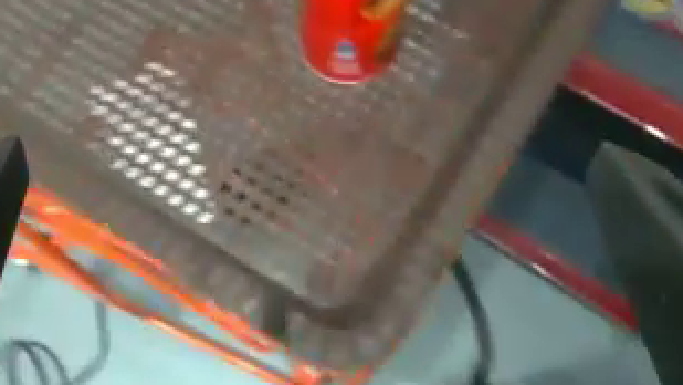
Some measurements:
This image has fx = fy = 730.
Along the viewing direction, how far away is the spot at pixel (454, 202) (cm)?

That's 34.3 centimeters.

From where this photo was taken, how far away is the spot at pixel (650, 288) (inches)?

4.6 inches from the camera.

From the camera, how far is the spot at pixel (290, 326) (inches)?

Depth: 13.6 inches.

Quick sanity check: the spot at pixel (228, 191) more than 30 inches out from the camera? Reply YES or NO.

NO

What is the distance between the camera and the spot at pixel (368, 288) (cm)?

It's about 39.8 centimeters away.

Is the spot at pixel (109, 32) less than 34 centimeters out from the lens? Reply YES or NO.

NO

